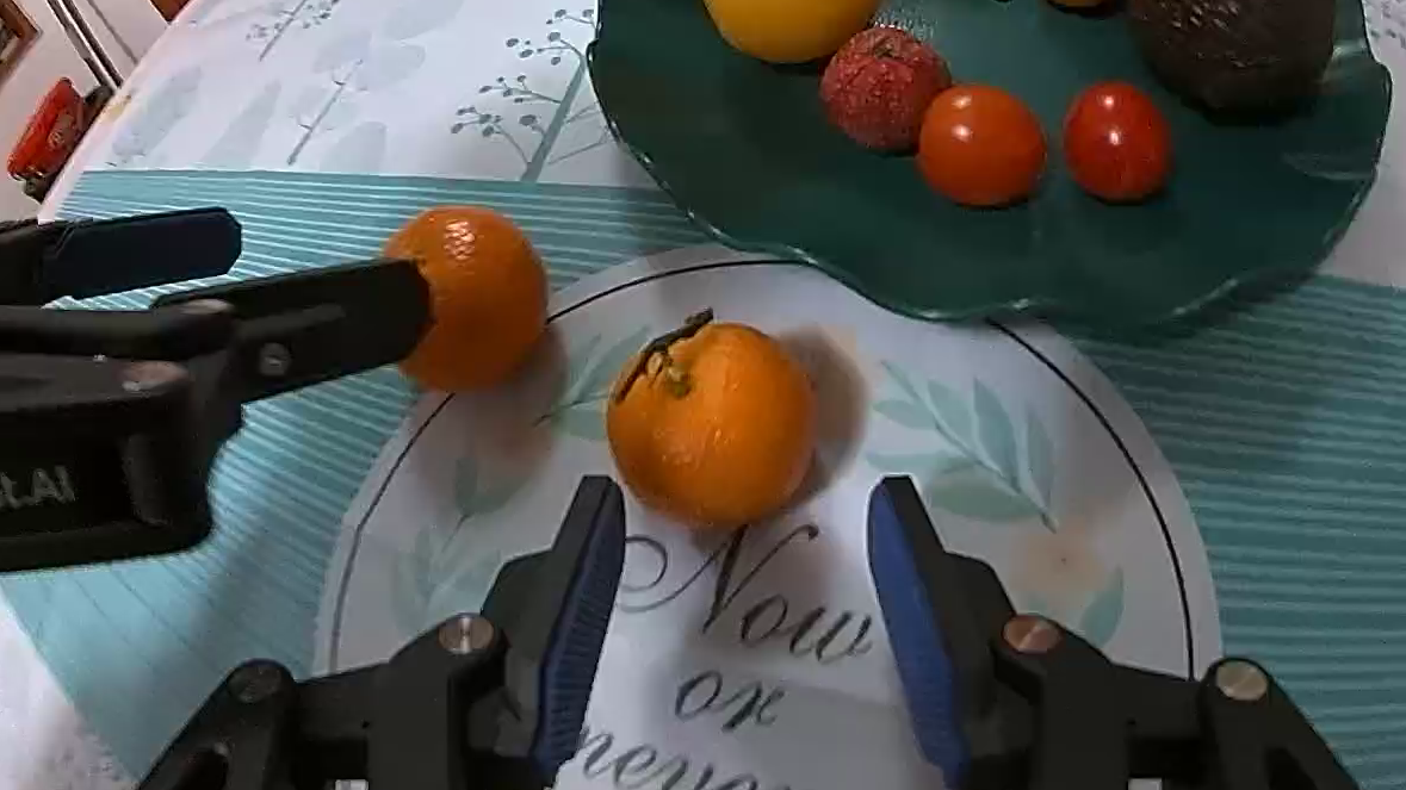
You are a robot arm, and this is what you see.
Operator: Is the dark green wavy plate @ (743, 201) positioned on the right or on the left of the white leaf-print plate @ (1041, 464), as seen in the image?
Robot: Left.
Operator: For grasp planning: is the width of the stemmed tangerine less than 6 cm?
Robot: Yes.
Operator: To put the white leaf-print plate @ (1041, 464) where the stemmed tangerine is, should it go right or left in the photo?
Robot: Left.
Operator: On screen, must the white leaf-print plate @ (1041, 464) move down or up to reach the dark green wavy plate @ (743, 201)?
Robot: Up.
Operator: To bring the stemmed tangerine over to the dark green wavy plate @ (743, 201), does the robot need to move it down or up in the image?
Robot: Up.
